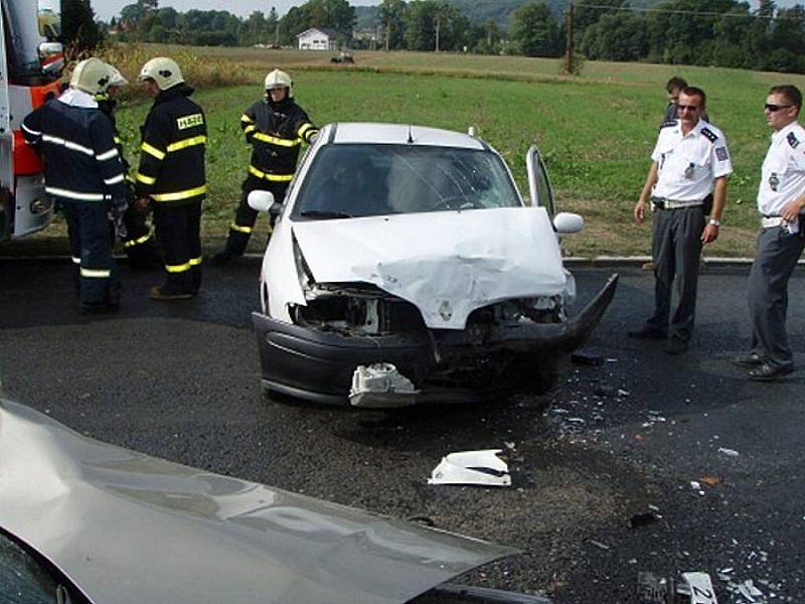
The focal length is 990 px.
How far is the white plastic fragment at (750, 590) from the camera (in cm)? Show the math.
Endpoints: (737, 593), (763, 593)
Physical size ≈ 10.1 cm
Apparent size = 763 − 737 = 26 px
Depth = focal length × physical size ÷ apparent size = 990 × 10.1 ÷ 26 = 384.6 cm
